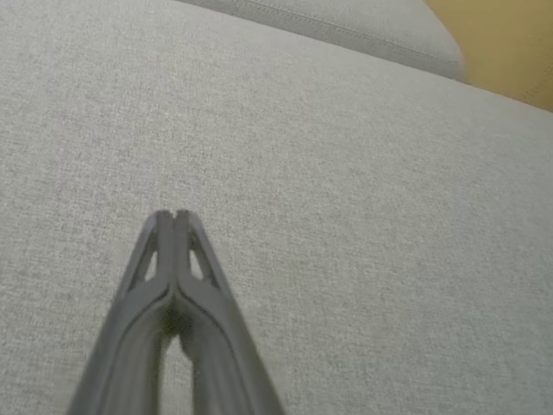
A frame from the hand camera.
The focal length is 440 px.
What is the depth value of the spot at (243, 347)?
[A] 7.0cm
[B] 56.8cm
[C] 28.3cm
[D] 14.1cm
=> A
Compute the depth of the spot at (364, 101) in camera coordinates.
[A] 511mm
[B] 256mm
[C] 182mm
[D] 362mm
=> D
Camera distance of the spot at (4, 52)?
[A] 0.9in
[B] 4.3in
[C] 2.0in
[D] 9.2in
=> D
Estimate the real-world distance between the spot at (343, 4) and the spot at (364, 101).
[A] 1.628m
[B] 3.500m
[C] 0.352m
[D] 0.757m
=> C
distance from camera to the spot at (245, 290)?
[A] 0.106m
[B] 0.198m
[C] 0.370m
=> B
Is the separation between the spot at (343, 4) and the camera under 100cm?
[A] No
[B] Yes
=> B
